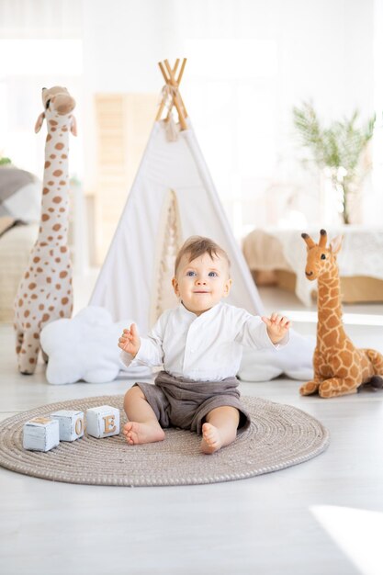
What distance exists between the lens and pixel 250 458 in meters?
1.69

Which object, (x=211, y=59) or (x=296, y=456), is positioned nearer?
(x=296, y=456)

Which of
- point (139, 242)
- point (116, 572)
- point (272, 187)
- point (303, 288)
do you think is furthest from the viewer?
point (272, 187)

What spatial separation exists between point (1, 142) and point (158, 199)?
4959 millimetres

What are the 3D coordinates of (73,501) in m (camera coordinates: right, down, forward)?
(-0.24, 0.43, 1.49)

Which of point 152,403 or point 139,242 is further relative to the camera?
point 139,242

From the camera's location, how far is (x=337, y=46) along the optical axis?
303 inches

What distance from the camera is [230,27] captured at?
24.7 feet

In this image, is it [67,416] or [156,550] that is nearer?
[156,550]

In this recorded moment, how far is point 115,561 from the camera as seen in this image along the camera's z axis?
4.02 feet

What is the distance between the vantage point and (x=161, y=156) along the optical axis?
2975 millimetres

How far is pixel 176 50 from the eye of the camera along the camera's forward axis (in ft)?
24.8

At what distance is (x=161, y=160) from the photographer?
117 inches

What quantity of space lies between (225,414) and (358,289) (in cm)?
322

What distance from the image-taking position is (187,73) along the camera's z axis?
24.7 ft

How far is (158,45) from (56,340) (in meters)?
5.67

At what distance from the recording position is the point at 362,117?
24.7 feet

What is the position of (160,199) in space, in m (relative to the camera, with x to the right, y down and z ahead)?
(-0.13, -0.35, 2.98)

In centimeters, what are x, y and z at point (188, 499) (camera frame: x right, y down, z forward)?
(-1, 43, 149)

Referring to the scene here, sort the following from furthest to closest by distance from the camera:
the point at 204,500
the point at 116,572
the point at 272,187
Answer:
the point at 272,187
the point at 204,500
the point at 116,572

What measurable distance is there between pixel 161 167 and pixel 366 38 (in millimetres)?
5272

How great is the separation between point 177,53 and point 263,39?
0.89m

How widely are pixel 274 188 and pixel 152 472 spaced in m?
6.16
